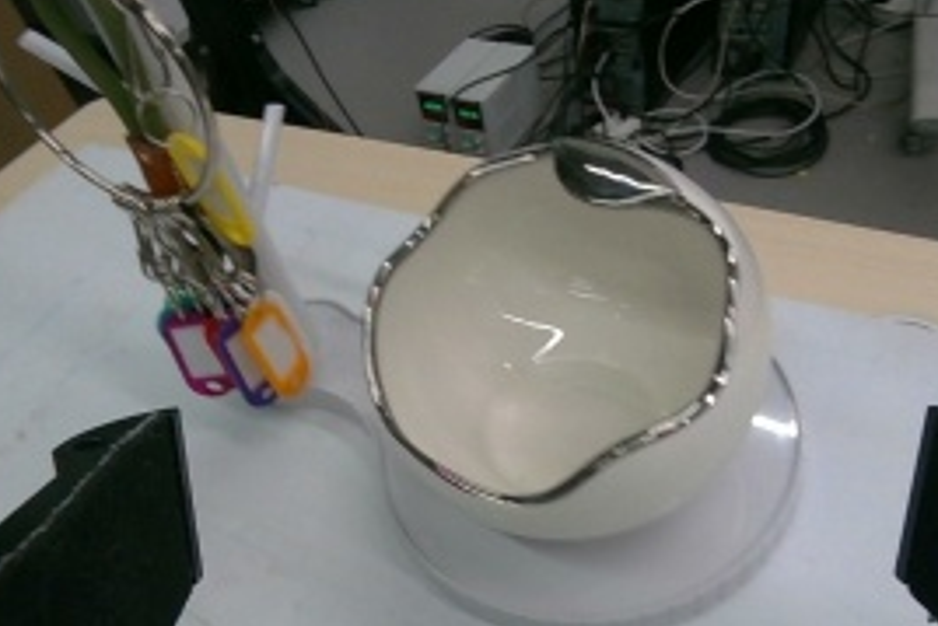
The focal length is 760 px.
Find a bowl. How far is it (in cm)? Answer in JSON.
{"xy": [565, 316], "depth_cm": 30.2}
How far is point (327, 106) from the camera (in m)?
1.868
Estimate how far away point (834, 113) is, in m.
1.455
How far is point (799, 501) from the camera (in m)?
0.281
